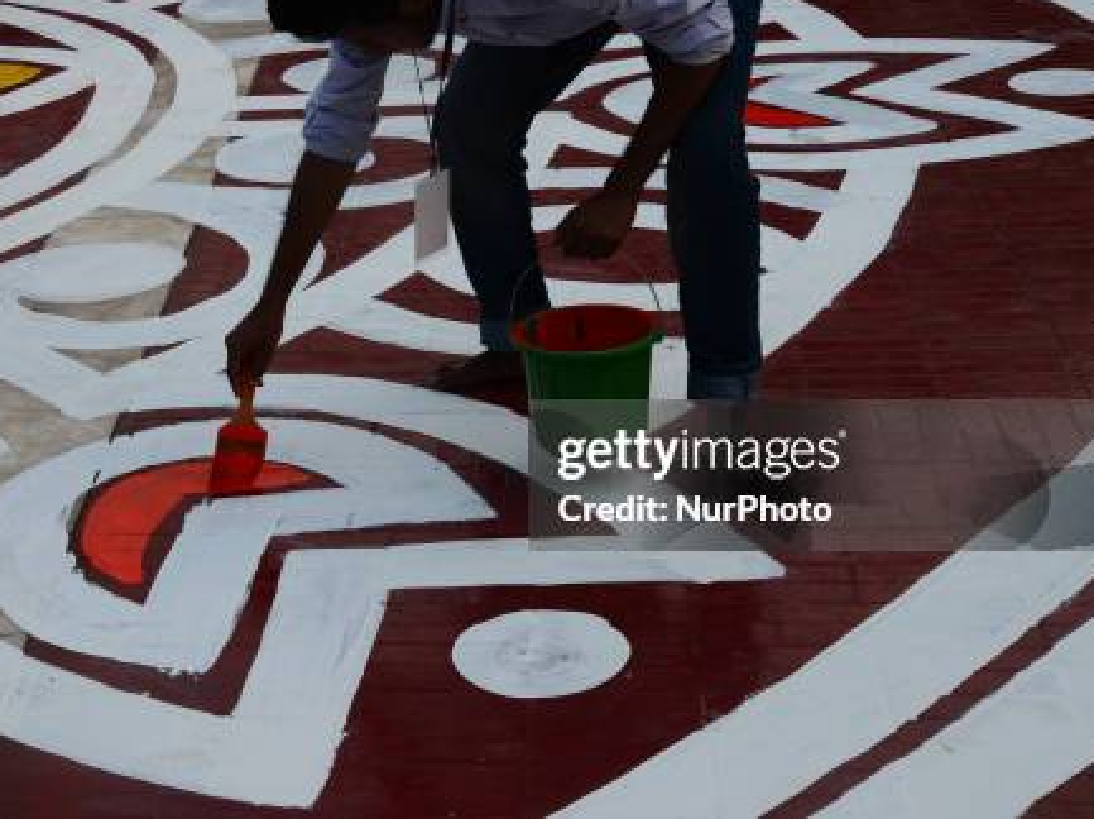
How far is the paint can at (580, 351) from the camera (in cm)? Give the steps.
Edges: (516, 336), (660, 336)
Physical size ≈ 24.6 cm
Size in the image = 660 − 516 = 144 px
Focal length ≈ 2060 px
Depth = focal length × physical size / size in the image = 2060 × 24.6 / 144 = 351.9 cm
